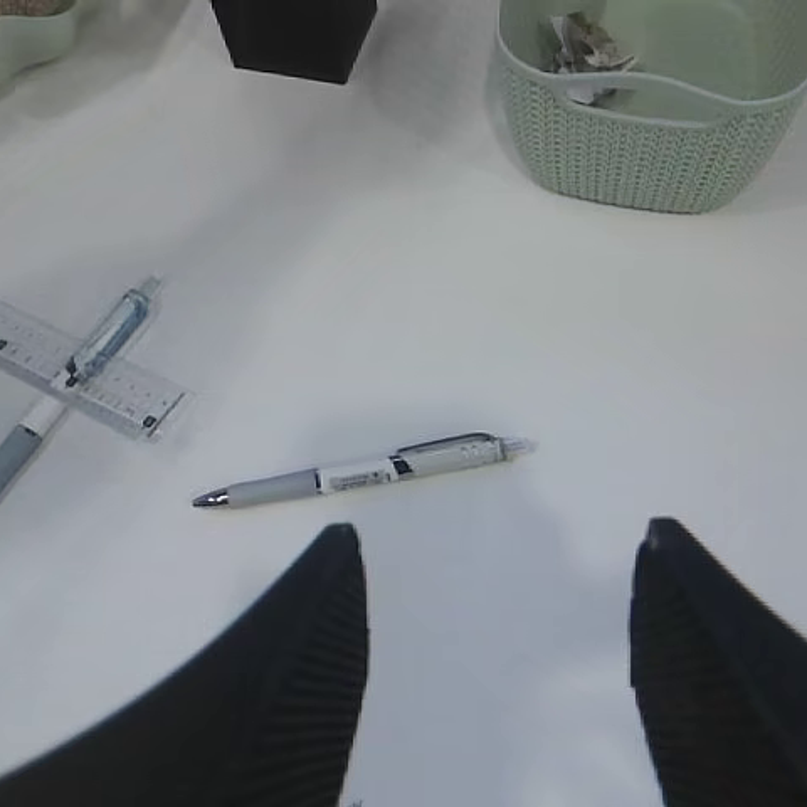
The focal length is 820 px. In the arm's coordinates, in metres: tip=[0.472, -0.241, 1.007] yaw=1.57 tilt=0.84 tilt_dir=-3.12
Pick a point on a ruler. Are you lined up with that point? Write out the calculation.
Ruler: pixel (68, 357)
Spot straight below the gripper: (502, 663)
Error right in the picture ~ -0.208 m
Error up in the picture ~ 0.146 m
Picture right, in the arm's axes = (cos(yaw), sin(yaw)) = (cos(1.57), sin(1.57)) = (0.001, 1.000)
Picture up, in the arm's axes = (-sin(yaw), cos(yaw)) = (-1.000, 0.001)
Move = error right * picture right + error up * picture up = -0.208 * (0.001, 1.000) + 0.146 * (-1.000, 0.001) = (-0.146, -0.208) m
Goal = tip + move = (0.472, -0.241) + (-0.146, -0.208) = (0.326, -0.449) m
Length of the move = sqrt((-0.146)**2 + (-0.208)**2) = 0.254 m
Lined up (within 0.02 m)? 0.254 >= 0.02, so no
